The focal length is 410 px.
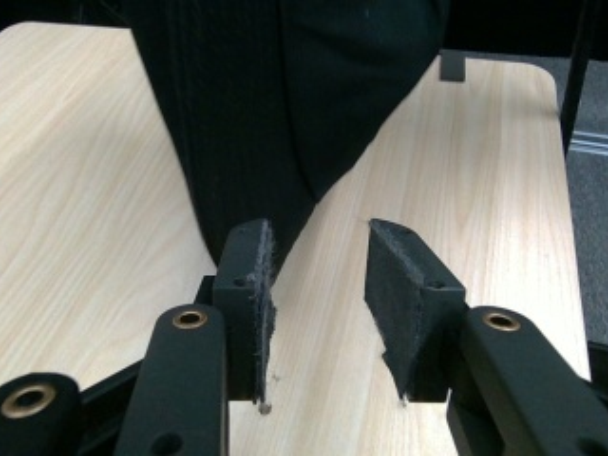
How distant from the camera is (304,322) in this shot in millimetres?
240

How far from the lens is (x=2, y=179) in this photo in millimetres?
319

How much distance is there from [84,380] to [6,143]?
247mm

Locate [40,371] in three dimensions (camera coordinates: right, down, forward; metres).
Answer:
(-0.149, 0.081, 0.224)

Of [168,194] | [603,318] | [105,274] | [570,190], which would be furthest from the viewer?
[570,190]

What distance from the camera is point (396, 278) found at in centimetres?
8.8

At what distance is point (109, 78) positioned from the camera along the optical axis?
40.4 centimetres

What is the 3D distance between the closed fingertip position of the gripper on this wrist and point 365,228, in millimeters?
170

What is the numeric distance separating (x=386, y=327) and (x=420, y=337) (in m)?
0.015

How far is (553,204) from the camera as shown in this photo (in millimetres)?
287

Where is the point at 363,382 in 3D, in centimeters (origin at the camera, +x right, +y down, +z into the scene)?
(3.1, 8.2, 21.9)

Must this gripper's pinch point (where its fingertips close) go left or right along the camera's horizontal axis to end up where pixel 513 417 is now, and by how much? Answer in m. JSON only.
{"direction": "right", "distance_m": 0.024}

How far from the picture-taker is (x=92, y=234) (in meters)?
0.281

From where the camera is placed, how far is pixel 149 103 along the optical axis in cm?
37.5

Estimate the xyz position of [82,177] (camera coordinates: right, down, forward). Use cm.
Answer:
(-17.5, -4.0, 31.7)

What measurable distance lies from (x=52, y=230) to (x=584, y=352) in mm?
340

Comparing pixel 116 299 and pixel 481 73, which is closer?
pixel 116 299

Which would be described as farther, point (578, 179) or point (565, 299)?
point (578, 179)

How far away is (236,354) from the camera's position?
0.256 ft

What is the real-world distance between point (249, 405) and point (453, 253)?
153mm

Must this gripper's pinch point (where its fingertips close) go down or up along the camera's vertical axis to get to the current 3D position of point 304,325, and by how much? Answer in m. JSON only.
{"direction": "down", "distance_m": 0.049}

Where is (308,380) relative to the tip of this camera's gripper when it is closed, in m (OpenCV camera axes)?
(-0.002, 0.074, 0.106)

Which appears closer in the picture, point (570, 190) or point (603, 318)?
point (603, 318)

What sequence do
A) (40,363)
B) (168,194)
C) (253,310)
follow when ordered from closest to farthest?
(253,310)
(40,363)
(168,194)

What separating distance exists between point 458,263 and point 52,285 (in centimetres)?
25.9

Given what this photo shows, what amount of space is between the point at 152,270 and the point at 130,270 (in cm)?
1.5

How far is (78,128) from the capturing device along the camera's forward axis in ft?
1.166
